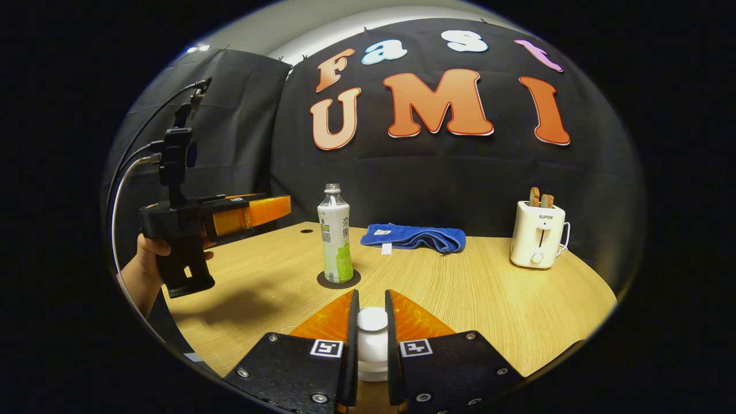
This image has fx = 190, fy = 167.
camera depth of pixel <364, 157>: 0.656 metres
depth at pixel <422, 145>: 0.551 metres
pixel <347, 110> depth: 0.639 metres
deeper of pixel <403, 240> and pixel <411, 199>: pixel <411, 199>
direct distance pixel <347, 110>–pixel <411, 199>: 0.478 metres
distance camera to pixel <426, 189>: 0.586 metres
